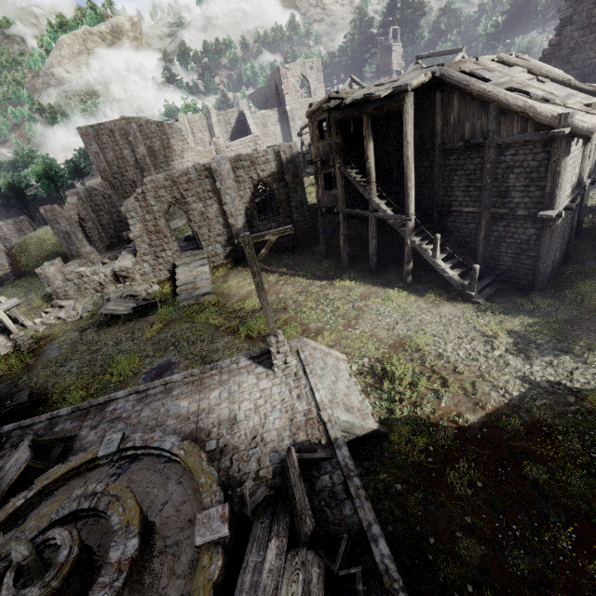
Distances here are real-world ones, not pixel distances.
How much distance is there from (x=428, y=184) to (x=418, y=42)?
6611 centimetres

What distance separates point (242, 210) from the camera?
2261 cm

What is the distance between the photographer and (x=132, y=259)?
22.9m

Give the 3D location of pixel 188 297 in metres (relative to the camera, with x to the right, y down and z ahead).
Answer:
(-7.52, -0.03, 20.48)

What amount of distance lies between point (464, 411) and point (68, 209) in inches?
1307

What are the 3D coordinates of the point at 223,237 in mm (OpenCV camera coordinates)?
(-5916, -4813, 23516)

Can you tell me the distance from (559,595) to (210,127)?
174ft

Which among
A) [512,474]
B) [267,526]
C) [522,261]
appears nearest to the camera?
[267,526]

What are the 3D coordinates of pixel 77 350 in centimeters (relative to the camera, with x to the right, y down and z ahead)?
(-1297, 310, 1755)

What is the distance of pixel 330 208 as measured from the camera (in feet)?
63.1

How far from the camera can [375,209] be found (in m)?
16.4

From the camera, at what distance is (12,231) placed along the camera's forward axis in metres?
41.6

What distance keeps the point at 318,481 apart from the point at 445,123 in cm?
1549

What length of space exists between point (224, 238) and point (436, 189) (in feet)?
50.4

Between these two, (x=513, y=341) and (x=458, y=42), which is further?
(x=458, y=42)

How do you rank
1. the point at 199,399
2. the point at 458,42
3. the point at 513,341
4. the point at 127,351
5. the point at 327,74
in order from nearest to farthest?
the point at 199,399, the point at 513,341, the point at 127,351, the point at 458,42, the point at 327,74

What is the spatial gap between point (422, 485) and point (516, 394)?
14.7 feet

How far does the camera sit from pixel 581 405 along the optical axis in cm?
877

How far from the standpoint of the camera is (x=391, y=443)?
29.2ft

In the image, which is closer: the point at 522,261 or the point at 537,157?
the point at 537,157

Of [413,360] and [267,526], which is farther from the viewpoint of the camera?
[413,360]

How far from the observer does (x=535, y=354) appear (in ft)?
35.2

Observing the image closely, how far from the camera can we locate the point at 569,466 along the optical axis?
7512mm
